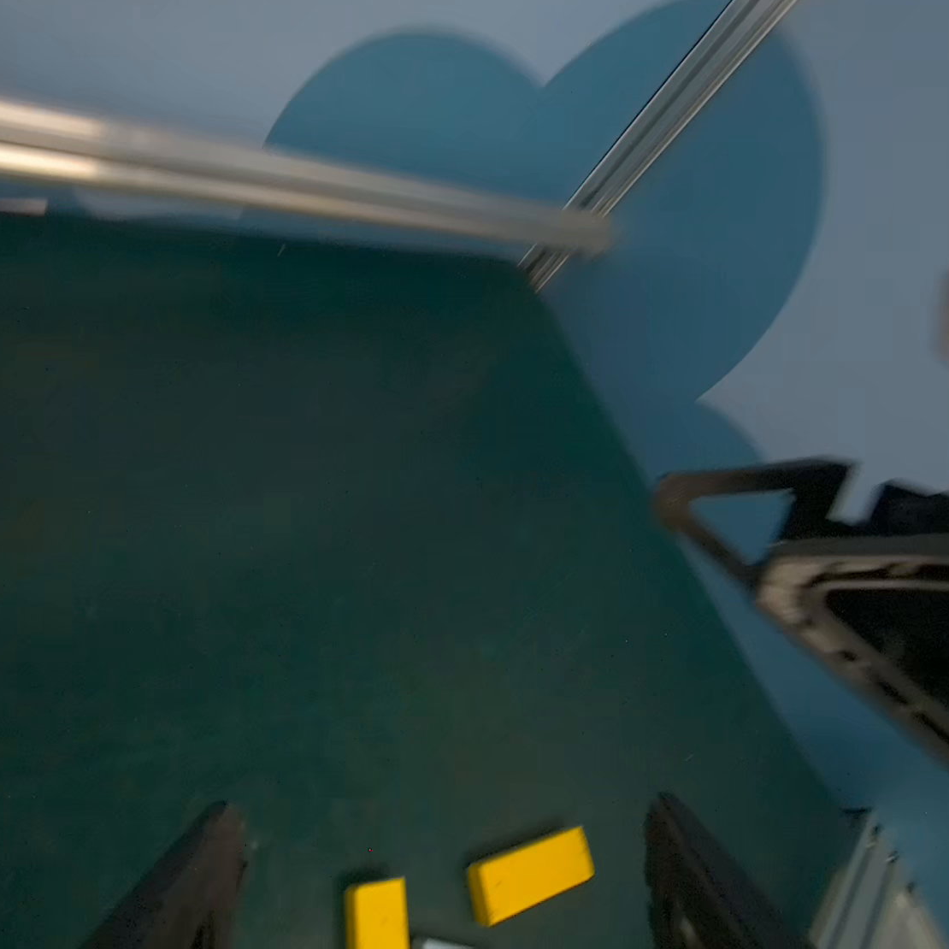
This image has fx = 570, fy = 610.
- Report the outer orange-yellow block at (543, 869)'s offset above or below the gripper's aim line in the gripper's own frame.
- Move the gripper 28.8 cm down.
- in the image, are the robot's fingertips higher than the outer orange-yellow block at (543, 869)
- Yes.
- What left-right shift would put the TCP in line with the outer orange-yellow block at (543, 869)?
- That's 6.2 cm right.
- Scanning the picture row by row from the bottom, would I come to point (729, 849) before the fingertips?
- Yes.
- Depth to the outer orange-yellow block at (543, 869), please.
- Close to 36.4 cm.
